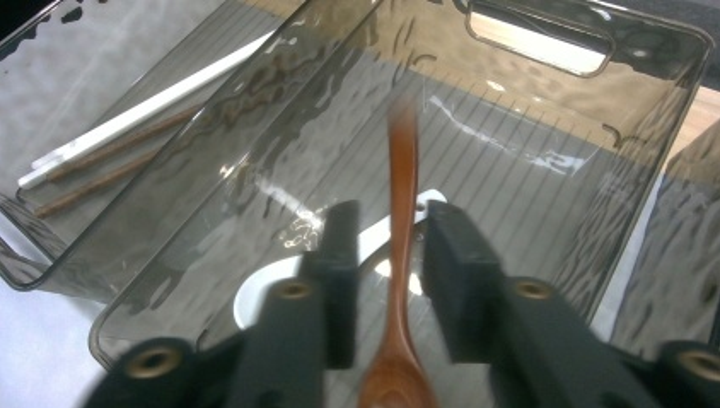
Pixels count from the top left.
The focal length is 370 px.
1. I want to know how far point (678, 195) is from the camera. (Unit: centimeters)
19.2 centimeters from the camera.
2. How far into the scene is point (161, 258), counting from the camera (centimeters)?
Around 15.6 centimeters.
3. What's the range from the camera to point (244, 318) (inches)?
About 7.4 inches from the camera.
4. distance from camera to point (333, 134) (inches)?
It's 10.1 inches away.
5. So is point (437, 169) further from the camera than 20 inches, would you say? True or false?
False.
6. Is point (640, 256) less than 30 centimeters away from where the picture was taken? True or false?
True.
